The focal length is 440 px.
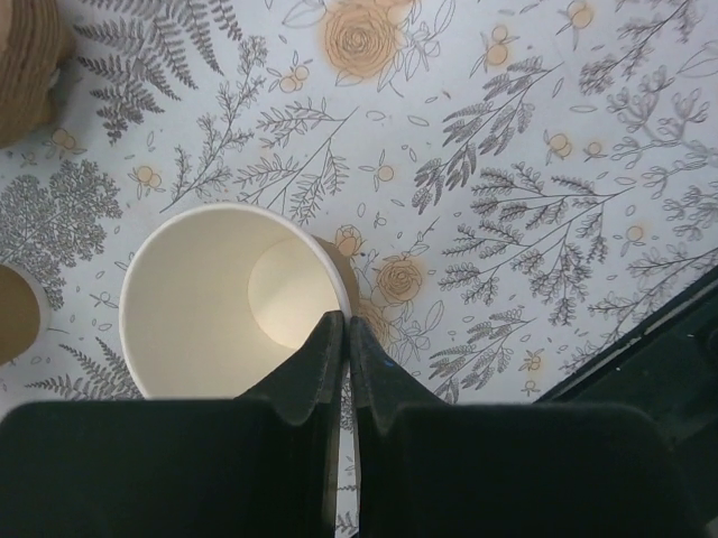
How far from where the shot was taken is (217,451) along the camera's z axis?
0.035m

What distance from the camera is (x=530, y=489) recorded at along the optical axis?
0.029 meters

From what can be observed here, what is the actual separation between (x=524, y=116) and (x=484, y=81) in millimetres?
30

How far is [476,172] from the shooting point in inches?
10.05

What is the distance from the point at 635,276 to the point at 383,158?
16.4 cm

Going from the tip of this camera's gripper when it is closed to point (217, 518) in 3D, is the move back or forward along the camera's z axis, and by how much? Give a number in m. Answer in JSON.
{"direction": "back", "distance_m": 0.116}

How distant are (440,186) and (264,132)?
4.31 inches

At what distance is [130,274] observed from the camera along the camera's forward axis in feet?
0.519

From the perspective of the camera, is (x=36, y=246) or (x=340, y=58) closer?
(x=340, y=58)

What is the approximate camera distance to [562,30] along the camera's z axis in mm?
238

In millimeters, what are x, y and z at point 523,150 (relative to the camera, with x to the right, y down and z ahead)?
(99, -70, 251)

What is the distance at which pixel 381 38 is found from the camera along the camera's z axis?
24.8 cm

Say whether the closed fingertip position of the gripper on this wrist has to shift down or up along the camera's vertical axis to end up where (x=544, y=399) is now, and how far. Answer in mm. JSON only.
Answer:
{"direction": "down", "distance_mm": 61}

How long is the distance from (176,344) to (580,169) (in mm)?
232

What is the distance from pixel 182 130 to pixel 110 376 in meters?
0.172

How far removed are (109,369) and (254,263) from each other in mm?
145

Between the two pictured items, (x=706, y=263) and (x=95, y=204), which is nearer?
(x=706, y=263)

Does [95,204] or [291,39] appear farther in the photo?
[95,204]

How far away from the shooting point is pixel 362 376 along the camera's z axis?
90mm

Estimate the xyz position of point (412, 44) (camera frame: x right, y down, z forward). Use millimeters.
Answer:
(35, -129, 247)

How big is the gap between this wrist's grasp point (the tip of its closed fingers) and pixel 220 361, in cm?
8.1

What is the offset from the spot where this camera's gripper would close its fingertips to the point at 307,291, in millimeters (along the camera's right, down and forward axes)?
(-22, -8, 94)

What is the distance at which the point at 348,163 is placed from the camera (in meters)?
0.261

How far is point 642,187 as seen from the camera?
248 mm

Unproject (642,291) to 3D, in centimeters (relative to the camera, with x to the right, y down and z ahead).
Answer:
(17.3, 1.1, 25.8)
